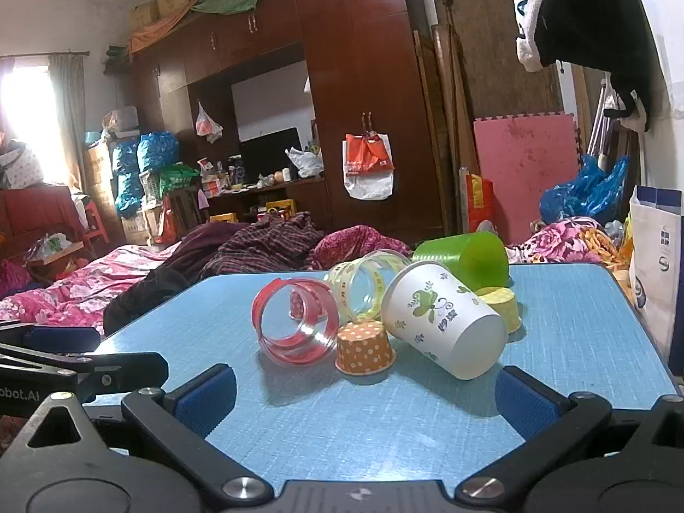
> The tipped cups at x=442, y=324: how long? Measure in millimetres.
Somewhere around 93 millimetres.
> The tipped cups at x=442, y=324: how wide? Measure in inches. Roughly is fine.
Approximately 2 inches.
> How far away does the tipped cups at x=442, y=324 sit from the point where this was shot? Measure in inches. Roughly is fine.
I'd estimate 10 inches.
